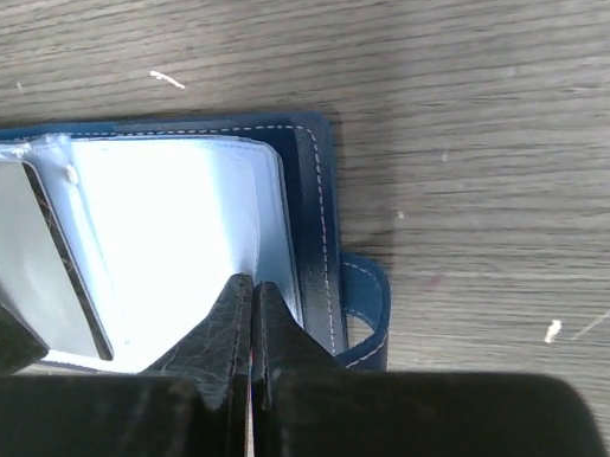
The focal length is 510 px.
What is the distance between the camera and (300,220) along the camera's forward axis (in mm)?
134

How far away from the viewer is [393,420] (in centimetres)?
3.3

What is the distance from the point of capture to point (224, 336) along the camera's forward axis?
3.82 inches

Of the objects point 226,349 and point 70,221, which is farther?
point 70,221

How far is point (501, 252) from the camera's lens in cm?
13.7

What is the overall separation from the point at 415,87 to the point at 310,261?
0.052 meters

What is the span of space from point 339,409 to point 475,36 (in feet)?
0.331

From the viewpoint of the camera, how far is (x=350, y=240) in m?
0.145

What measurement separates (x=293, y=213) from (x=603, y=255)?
0.254 ft

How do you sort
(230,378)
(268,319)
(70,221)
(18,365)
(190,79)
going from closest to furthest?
(230,378) < (268,319) < (190,79) < (70,221) < (18,365)

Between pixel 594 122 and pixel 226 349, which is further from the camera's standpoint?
pixel 594 122

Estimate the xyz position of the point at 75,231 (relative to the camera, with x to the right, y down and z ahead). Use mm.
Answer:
(-72, 1, 154)

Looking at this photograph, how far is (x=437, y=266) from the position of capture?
0.144m

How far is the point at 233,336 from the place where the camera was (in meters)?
0.097

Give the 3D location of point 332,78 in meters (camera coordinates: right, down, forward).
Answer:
(0.006, -0.035, 0.123)

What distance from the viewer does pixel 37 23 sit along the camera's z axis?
130 mm

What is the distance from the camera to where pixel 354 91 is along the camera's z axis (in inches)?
4.86

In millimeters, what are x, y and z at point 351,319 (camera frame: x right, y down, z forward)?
(14, 28, 158)

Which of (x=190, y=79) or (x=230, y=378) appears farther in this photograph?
(x=190, y=79)

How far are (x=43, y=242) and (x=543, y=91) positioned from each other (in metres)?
0.147

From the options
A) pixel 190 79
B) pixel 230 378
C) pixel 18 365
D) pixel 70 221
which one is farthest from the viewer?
pixel 18 365

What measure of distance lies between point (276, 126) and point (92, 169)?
56 mm

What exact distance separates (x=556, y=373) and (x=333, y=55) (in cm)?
11.1
